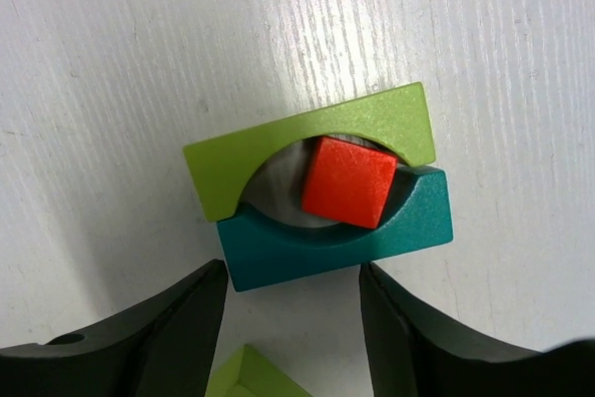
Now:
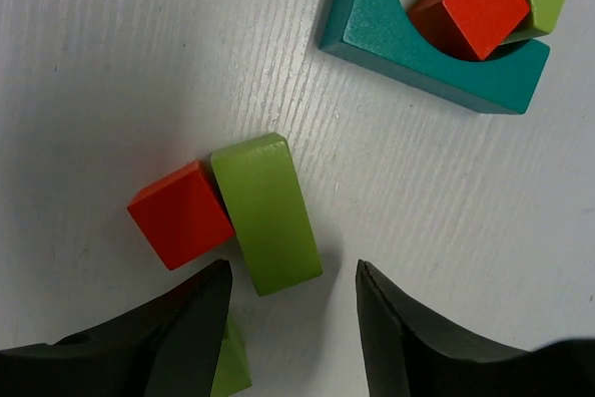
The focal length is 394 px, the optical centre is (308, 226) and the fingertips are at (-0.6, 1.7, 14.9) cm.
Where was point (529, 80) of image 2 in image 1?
[440, 213]
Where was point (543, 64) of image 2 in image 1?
[446, 190]
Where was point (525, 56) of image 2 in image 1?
[423, 194]
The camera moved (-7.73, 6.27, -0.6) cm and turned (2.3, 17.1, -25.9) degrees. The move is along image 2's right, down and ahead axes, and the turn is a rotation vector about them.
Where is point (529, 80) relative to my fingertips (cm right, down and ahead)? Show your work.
Match in image 1: (440, 213)
Lens distortion: small
Corrected for the turn = (440, 213) rotated by (-2.3, -17.1, 25.9) degrees = (311, 259)
Shift in x = 311 - 529 = -218 px
Pixels from centre = 311 - 308 = 3 px
Depth = (focal length · move right - pixels from centre · move ahead) / shift = (394 · (-7.73) - 3 · (-0.6)) / (-218) = (-3045.62 - (-1.8)) / (-218) = -3043.82 / (-218) = 14.0 cm
Right of the camera ≈ 8.0 cm
Down from the camera ≈ -5.3 cm
From the fingertips = (right, down, depth) - fingertips = (8.0, -5.3, 14.0) - (-0.6, 1.7, 14.9) = (8.6, -7.0, -0.9) cm
Would the fingertips close on that exact spot? no
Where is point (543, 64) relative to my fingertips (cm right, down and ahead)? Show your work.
Match in image 1: (446, 190)
Lens distortion: small
Corrected for the turn = (446, 190) rotated by (-2.3, -17.1, 25.9) degrees = (325, 242)
Shift in x = 325 - 543 = -218 px
Pixels from centre = 325 - 308 = 17 px
Depth = (focal length · move right - pixels from centre · move ahead) / shift = (394 · (-7.73) - 17 · (-0.6)) / (-218) = (-3045.62 - (-10.2)) / (-218) = -3035.42 / (-218) = 13.9 cm
Right of the camera = (x - centre x) · depth / focal length = (543 - 308) · 13.9 / 394 = 8.3 cm
Down from the camera = (y - centre y) · depth / focal length = (64 - 226) · 13.9 / 394 = -5.7 cm
From the fingertips = (right, down, depth) - fingertips = (8.3, -5.7, 13.9) - (-0.6, 1.7, 14.9) = (8.9, -7.4, -1.0) cm
Would the fingertips close on that exact spot? no
